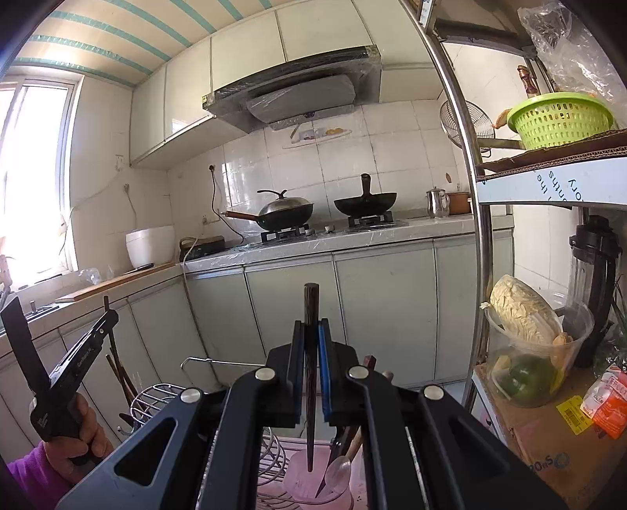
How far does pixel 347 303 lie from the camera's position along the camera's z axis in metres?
0.952

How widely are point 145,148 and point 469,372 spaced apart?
1979mm

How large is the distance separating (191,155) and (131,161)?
1.587ft

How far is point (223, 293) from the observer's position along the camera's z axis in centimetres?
107.4

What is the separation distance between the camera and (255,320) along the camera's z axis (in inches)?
42.03

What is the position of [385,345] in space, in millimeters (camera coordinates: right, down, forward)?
(313, 332, 956)

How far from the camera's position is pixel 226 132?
4.288 feet

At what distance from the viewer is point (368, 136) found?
1.282 metres

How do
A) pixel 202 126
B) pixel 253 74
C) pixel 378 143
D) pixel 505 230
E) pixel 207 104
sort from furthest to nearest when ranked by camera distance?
pixel 378 143, pixel 202 126, pixel 207 104, pixel 253 74, pixel 505 230

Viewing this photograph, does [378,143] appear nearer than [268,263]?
No

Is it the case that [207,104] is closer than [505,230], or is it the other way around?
[505,230]

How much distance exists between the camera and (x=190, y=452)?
4.6 centimetres

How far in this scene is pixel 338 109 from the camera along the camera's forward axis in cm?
125.5

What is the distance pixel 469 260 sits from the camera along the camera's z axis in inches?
31.38

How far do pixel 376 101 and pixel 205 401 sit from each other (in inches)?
62.98

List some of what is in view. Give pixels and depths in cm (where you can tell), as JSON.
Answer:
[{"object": "lidded wok", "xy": [283, 212], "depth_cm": 115.4}, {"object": "green basket", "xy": [560, 117]}, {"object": "metal shelf", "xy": [549, 188]}, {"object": "spoon", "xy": [339, 469]}, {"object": "pink cup", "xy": [317, 482]}, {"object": "open wok", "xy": [364, 202], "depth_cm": 101.8}]

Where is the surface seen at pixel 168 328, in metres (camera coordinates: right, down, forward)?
(-0.672, 0.286, 0.962)

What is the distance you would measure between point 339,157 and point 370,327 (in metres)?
0.997
